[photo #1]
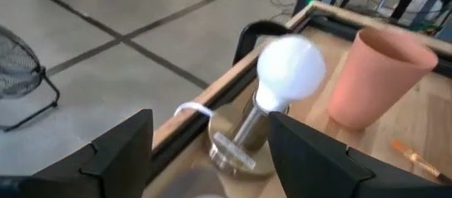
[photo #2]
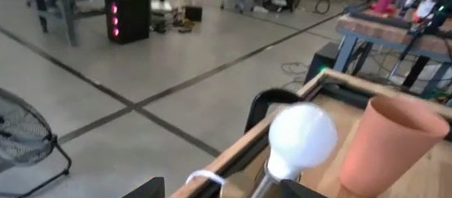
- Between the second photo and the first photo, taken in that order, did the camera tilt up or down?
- Down.
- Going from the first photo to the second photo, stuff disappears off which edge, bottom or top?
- Bottom.
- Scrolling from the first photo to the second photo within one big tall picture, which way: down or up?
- Up.
